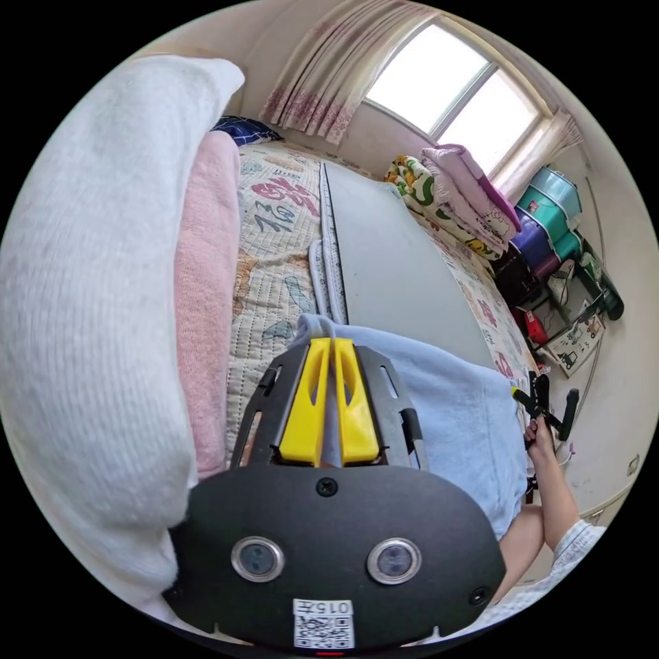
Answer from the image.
Input: Looking at this photo, what's the depth of the surface at (397,309)?
Output: 33.8 centimetres
Input: How far does the surface at (204,282) lie from the point of view of this shot?
Output: 9.3 centimetres
Input: What's the range from the camera to the surface at (266,422)?
Output: 6.9 centimetres
Input: Estimate the camera's range to the surface at (310,414).
Output: 7.4 centimetres
Input: how far away is the surface at (273,204) from the camera in this shot
Output: 38.7 centimetres
